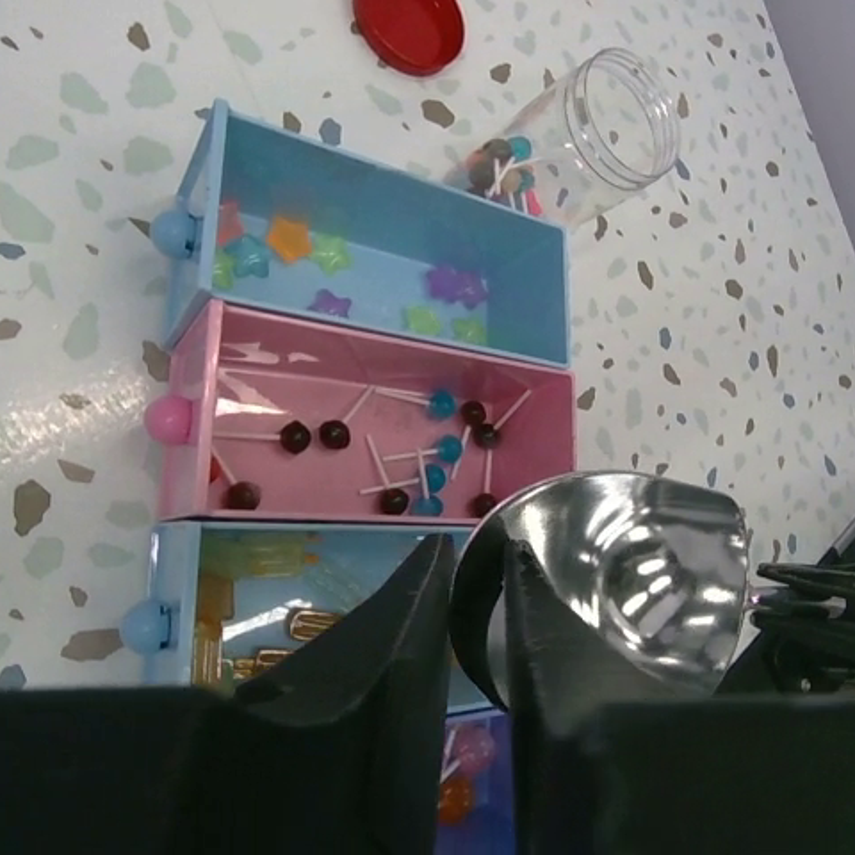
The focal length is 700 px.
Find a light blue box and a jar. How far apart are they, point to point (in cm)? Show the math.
Light blue box: at (403, 223), depth ≈ 33.4 cm
Jar: at (594, 141), depth ≈ 30.4 cm
Gap in the image plane ≈ 9.3 cm
Depth gap = 33.4 - 30.4 = 3.0 cm
Straight-line distance = sqrt(gap in the image plane^2 + depth gap^2) = sqrt(9.3^2 + 3.0^2) = 9.8 cm
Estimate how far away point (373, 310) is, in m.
0.35
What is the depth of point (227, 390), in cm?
30.5
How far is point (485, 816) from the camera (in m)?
0.34
